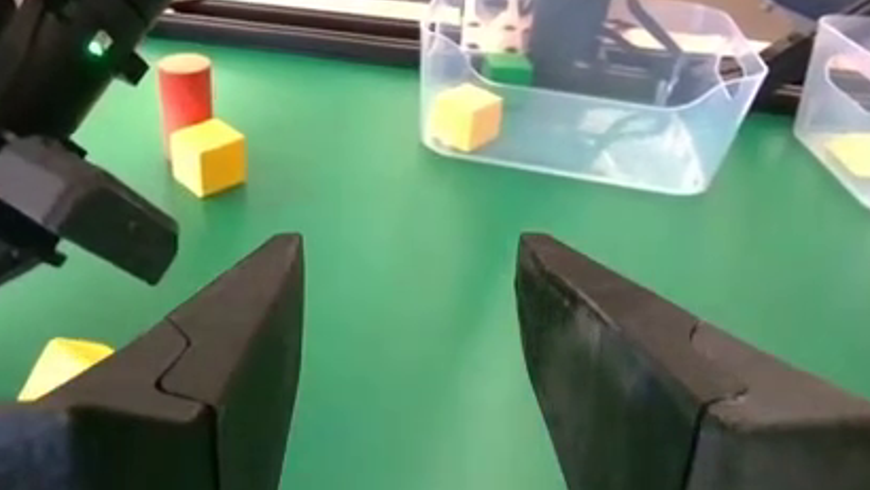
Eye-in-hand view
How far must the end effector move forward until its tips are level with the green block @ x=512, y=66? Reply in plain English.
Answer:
Counting only the direction the gripper points, the green block @ x=512, y=66 is ahead of the jaw tips by 38.7 centimetres.
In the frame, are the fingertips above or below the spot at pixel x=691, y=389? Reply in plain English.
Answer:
The fingertips appear above the spot at pixel x=691, y=389 in the frame.
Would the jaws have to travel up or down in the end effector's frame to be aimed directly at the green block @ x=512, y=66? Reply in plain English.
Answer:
For pointing at the green block @ x=512, y=66, the required vertical shift in the gripper's own frame is down.
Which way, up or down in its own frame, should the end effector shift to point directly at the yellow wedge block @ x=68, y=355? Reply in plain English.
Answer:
In the gripper frame, the vertical direction toward the yellow wedge block @ x=68, y=355 is down.
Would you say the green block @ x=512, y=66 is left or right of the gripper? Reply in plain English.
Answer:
The green block @ x=512, y=66 lies to the gripper's right.
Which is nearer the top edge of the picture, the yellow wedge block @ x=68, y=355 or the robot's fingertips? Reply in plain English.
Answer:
The robot's fingertips are closer to the top edge than the yellow wedge block @ x=68, y=355.
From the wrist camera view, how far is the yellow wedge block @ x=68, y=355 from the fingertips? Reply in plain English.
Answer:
Straight-line range from the fingertips to the yellow wedge block @ x=68, y=355: 19.2 centimetres.
